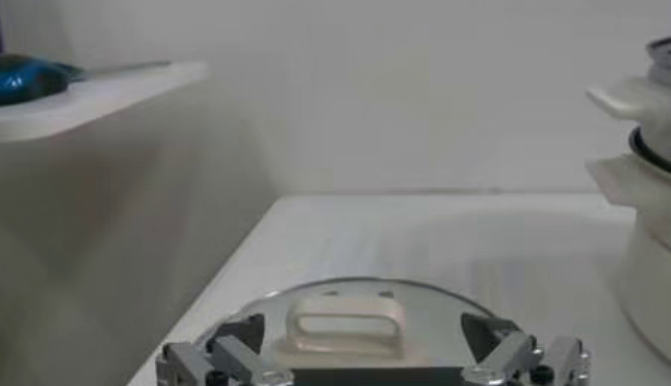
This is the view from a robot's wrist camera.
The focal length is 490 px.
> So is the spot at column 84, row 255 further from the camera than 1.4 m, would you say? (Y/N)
N
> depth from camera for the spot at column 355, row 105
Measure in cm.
Relative to the camera, the spot at column 355, row 105 sits at a depth of 69.0 cm.
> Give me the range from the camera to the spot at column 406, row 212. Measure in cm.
The spot at column 406, row 212 is at a depth of 65.7 cm.
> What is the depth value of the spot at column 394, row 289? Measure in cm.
The distance between the lens and the spot at column 394, row 289 is 47.3 cm.
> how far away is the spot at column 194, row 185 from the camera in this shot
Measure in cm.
The distance between the lens and the spot at column 194, row 185 is 77.8 cm.
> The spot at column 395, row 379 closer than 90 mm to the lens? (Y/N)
N
